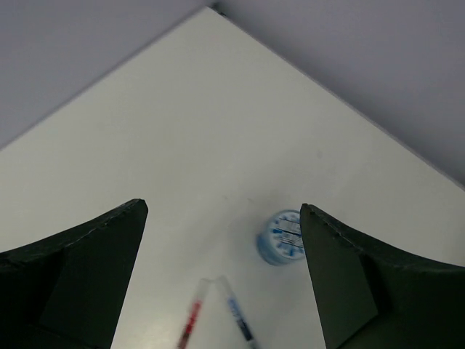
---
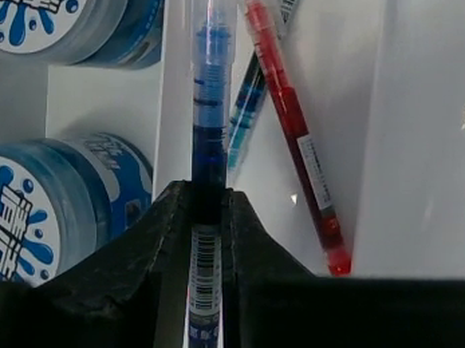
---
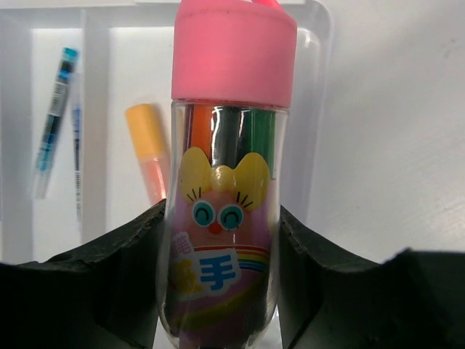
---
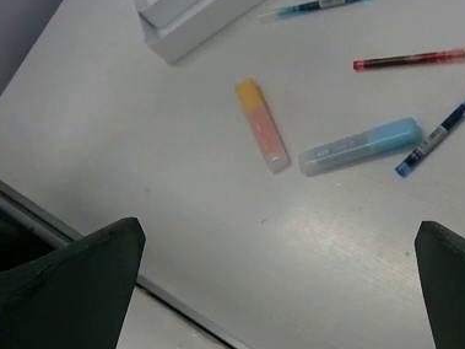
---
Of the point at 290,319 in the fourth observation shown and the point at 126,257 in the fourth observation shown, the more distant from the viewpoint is the point at 290,319 in the fourth observation shown.
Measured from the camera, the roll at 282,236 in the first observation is 0.351 metres away.
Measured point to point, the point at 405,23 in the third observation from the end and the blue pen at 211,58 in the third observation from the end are 0.102 metres apart.
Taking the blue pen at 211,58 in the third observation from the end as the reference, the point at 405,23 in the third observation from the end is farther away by 0.067 metres.
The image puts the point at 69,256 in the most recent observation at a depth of 0.115 metres.
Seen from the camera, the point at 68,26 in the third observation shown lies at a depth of 0.247 metres.
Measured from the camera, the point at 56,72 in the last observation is 0.763 metres away.
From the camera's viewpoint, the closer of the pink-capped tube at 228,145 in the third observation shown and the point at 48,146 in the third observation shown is the pink-capped tube at 228,145 in the third observation shown.
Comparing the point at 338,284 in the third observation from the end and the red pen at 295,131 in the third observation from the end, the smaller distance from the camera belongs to the point at 338,284 in the third observation from the end.
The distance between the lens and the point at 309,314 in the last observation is 0.421 metres.
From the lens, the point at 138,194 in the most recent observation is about 0.582 metres away.
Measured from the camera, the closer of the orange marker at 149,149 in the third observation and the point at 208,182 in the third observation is the point at 208,182 in the third observation.
